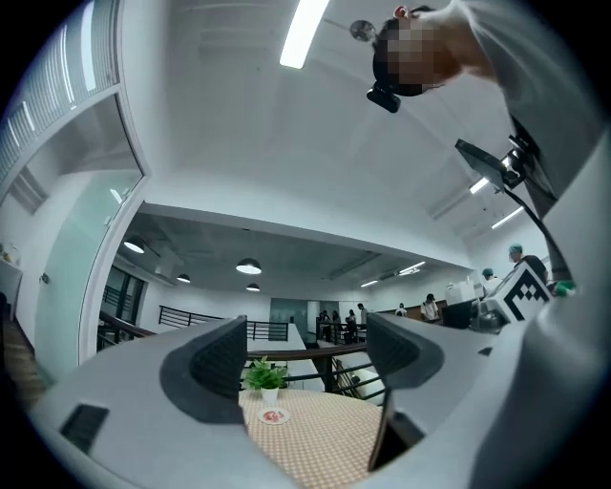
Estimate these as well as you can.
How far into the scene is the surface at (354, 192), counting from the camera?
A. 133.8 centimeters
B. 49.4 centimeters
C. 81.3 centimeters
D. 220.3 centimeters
D
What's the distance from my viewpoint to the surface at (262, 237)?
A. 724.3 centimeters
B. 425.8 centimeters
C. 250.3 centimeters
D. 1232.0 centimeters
B
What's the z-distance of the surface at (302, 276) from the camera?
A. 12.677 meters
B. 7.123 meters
B
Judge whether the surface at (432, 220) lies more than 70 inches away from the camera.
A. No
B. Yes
B
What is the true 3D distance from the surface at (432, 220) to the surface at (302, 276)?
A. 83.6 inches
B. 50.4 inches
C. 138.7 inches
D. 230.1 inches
D
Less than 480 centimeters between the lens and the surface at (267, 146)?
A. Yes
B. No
A
